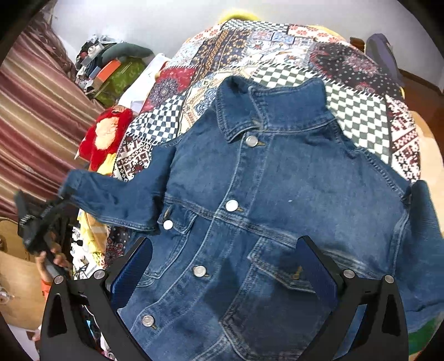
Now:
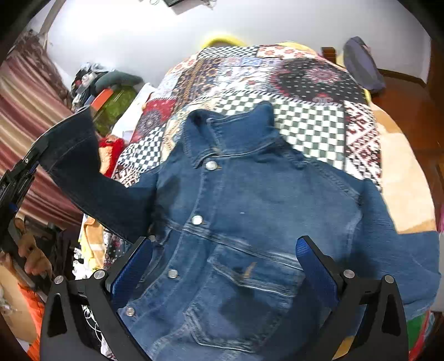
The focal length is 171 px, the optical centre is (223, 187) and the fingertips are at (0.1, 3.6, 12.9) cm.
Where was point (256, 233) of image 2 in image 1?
[305, 225]
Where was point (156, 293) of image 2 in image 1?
[179, 296]
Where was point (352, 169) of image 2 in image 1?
[397, 167]
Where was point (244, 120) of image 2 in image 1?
[293, 94]
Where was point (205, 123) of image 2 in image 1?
[243, 91]
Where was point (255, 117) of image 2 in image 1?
[306, 92]
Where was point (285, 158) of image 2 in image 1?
[336, 144]
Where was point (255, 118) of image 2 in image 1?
[307, 94]
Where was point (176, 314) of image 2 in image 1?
[210, 323]
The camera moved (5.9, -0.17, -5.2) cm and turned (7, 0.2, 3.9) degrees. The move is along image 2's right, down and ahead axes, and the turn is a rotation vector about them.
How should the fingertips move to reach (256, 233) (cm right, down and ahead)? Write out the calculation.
Same point in image 1: (305, 225)
Lens distortion: too large to triangulate
Depth by eye ≈ 23.7 cm
Right of the camera ≈ 4.7 cm
Down from the camera ≈ 6.5 cm
From the fingertips = (right, down, depth) − fingertips = (4.7, 6.5, 23.7) − (0.1, 3.6, 12.9) = (4.6, 2.9, 10.8) cm
Between the fingers? no
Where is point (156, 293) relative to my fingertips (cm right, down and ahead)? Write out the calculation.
Same point in image 1: (179, 296)
Lens distortion: too large to triangulate
Depth by eye ≈ 21.7 cm
Right of the camera ≈ -10.6 cm
Down from the camera ≈ 16.7 cm
From the fingertips = (right, down, depth) − fingertips = (-10.6, 16.7, 21.7) − (0.1, 3.6, 12.9) = (-10.7, 13.1, 8.8) cm
Between the fingers? no
